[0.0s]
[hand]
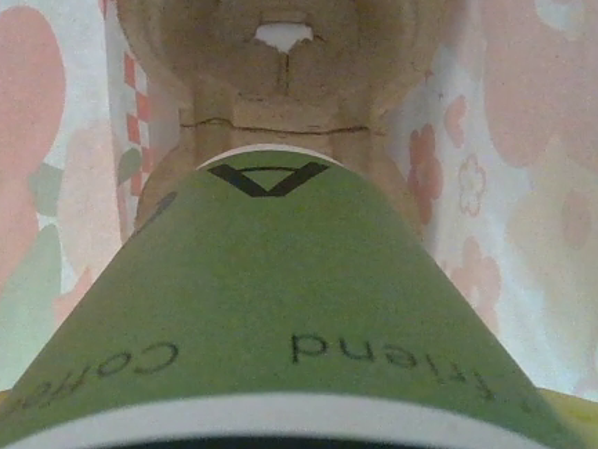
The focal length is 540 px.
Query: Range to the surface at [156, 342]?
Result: About 2.4 inches.
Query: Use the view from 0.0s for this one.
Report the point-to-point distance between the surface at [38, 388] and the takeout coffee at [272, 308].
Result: ~1.1 inches
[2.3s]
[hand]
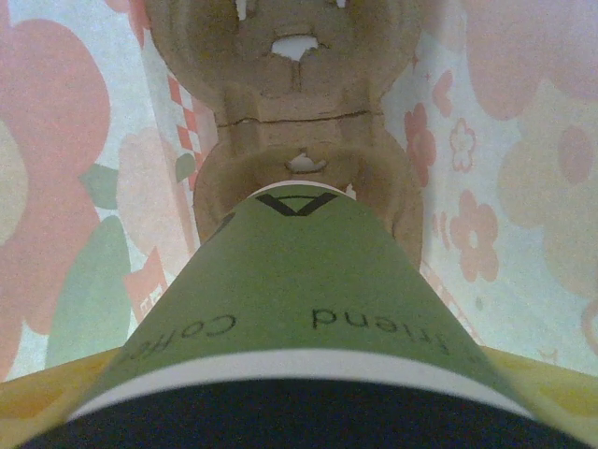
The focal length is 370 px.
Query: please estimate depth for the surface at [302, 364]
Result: About 1.5 inches from the camera.
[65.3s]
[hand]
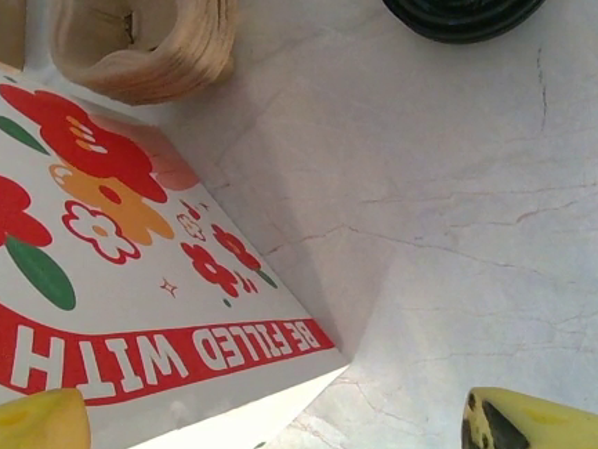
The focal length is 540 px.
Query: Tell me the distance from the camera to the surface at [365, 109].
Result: About 12.4 inches.
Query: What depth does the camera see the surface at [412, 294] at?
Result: Roughly 11.5 inches.
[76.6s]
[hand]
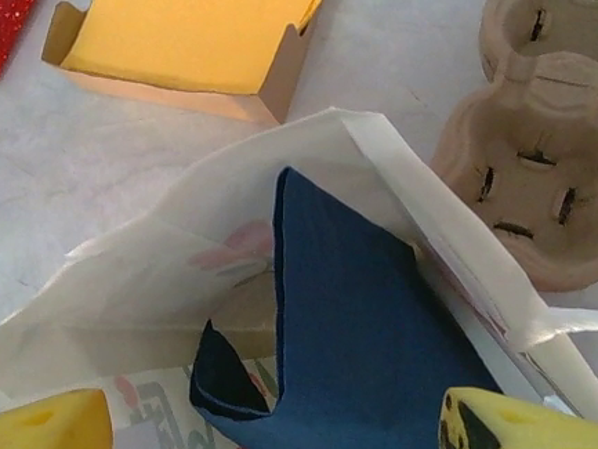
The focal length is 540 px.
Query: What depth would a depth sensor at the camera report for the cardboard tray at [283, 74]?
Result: 15.9 inches.
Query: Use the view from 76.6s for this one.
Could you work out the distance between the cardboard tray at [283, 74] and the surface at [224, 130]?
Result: About 2.9 inches apart.
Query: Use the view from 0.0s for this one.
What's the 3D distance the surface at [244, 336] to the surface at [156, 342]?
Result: Estimated: 0.4 inches.
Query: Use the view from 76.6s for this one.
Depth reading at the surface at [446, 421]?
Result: Looks like 3.7 inches.
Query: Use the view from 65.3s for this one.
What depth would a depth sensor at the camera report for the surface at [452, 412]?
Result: Close to 10.9 inches.
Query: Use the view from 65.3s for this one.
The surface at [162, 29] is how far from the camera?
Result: About 12.9 inches.
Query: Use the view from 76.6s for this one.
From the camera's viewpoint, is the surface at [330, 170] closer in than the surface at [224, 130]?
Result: Yes
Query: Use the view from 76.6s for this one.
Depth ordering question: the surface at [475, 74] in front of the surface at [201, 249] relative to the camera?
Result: No
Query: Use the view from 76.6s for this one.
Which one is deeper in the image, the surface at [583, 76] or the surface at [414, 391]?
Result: The more distant is the surface at [583, 76].
